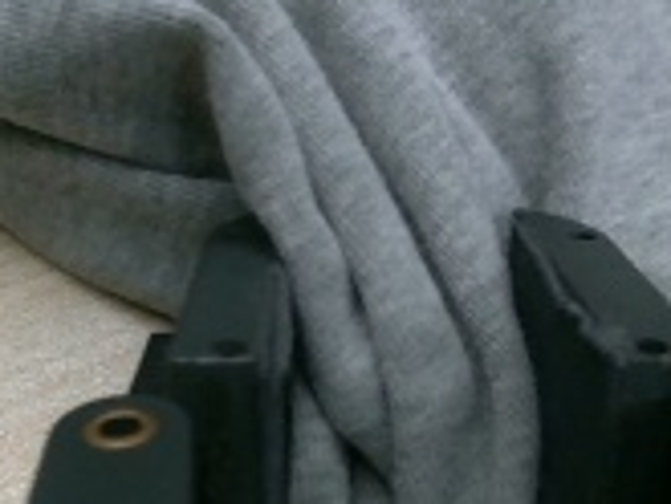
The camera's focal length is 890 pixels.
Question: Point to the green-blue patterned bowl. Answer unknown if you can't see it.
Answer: unknown

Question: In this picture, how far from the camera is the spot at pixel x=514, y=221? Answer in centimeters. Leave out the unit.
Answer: 9.6

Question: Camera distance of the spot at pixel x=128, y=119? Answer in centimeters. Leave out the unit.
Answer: 9.5

